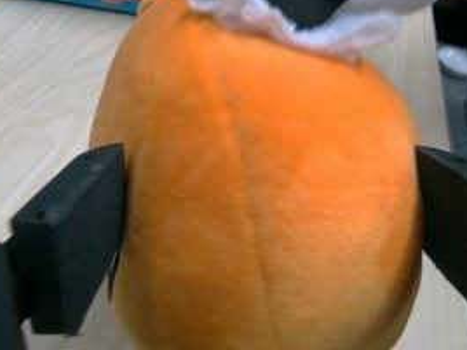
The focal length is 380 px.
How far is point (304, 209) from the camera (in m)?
0.071
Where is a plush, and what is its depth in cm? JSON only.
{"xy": [257, 194], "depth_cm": 7.1}
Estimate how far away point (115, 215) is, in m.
0.082
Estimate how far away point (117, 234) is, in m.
0.084
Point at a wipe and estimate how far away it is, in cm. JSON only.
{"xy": [351, 11], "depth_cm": 11.8}
